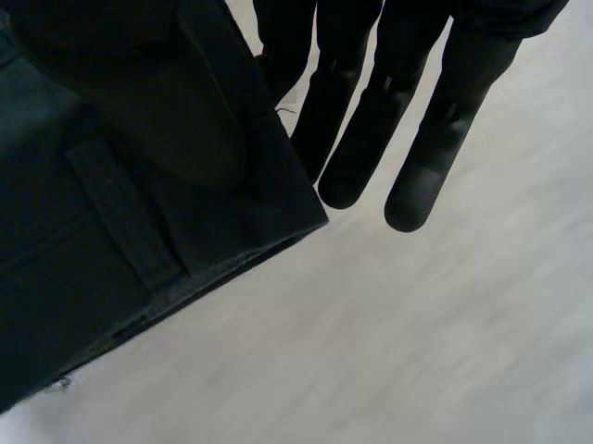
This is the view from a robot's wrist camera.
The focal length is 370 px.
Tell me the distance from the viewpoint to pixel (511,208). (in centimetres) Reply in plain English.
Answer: Pixel (511,208) lies at roughly 47.8 cm from the camera.
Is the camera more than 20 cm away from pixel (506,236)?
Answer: Yes.
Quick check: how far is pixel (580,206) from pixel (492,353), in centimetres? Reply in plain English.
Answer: The vector from pixel (580,206) to pixel (492,353) has a length of 23.0 cm.
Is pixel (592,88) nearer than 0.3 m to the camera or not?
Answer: No.
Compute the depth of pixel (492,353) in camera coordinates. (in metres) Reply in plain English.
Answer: The depth of pixel (492,353) is 0.449 m.
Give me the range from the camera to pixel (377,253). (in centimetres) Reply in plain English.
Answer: In this image, the depth of pixel (377,253) is roughly 46.9 cm.
